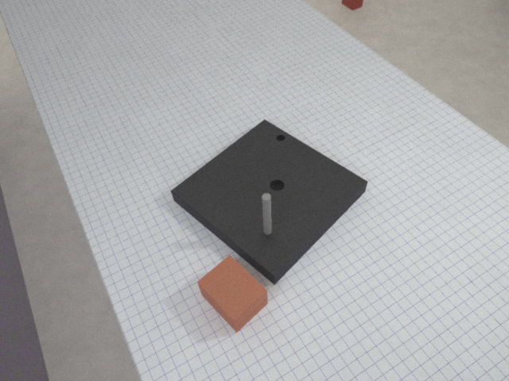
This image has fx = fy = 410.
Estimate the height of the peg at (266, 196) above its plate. 7 cm
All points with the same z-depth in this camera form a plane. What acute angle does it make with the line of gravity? 52 degrees
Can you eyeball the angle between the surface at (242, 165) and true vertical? 90 degrees
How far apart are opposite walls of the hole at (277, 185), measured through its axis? 2 cm
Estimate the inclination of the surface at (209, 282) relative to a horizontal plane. 0 degrees
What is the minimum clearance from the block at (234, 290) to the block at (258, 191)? 2 cm
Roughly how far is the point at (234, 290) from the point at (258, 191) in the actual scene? 14 cm
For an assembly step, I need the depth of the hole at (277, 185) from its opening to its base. 1 cm
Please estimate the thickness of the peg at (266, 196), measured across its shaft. 1 cm
